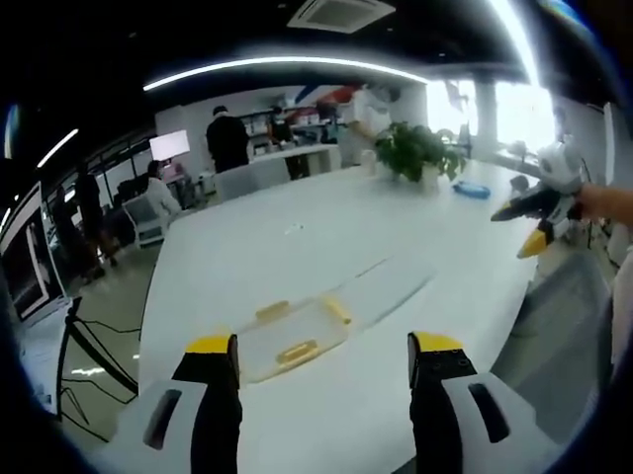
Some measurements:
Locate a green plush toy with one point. I don't see any green plush toy in this image.
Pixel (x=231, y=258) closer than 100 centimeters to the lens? yes
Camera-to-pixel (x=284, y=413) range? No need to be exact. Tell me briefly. The camera sees pixel (x=284, y=413) at a depth of 19 centimeters.
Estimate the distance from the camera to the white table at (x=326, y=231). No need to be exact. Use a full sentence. The z-distance from the camera to the white table at (x=326, y=231) is 59 centimeters.
